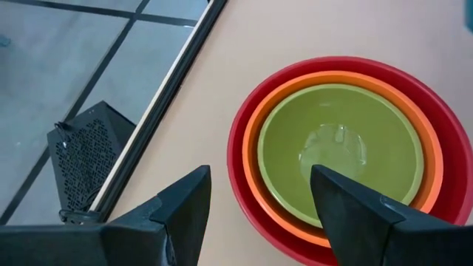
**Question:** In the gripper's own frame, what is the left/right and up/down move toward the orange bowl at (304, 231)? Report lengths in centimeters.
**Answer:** 6.0 to the right, 12.9 down

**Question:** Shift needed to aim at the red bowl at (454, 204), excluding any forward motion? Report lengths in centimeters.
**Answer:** 21.0 to the right, 9.4 down

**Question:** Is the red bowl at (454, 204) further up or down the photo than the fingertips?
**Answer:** down

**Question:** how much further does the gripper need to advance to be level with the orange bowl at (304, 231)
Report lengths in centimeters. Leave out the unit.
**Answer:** 10.8

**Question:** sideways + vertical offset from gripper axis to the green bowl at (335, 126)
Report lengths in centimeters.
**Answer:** 13.2 to the right, 5.3 down

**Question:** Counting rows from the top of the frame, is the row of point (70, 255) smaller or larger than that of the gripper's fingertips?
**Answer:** larger

